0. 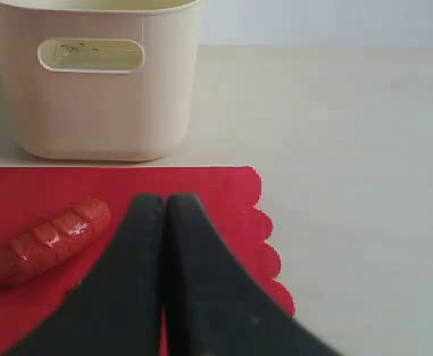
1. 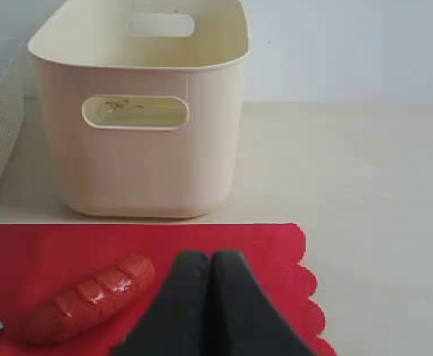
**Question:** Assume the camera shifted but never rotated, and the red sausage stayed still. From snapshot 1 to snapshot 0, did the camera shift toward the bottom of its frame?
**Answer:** Yes

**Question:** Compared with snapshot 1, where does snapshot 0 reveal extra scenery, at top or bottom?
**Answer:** Bottom

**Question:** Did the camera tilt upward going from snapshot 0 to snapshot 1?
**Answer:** Yes

